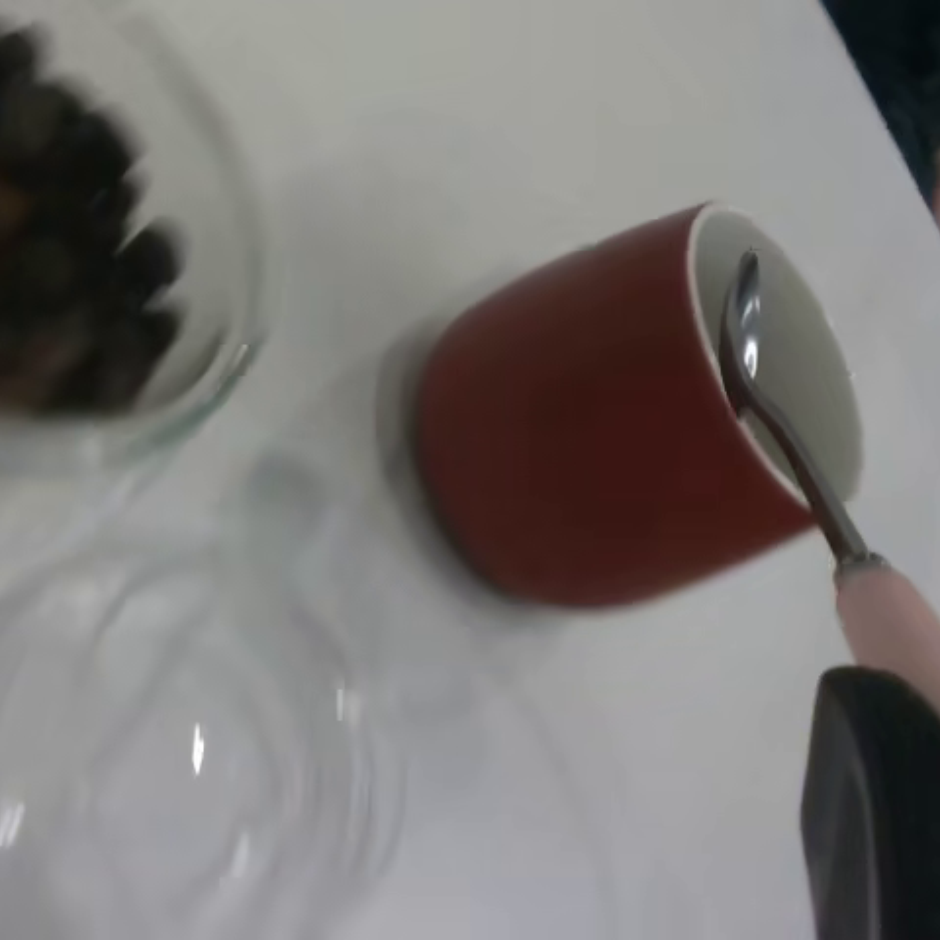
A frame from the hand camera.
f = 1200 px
width of the red cup seen at (590,465) (mm)?
=> 110 millimetres
Estimate the distance between the camera and the red cup seen at (590,465). (in mm)
=> 269 millimetres
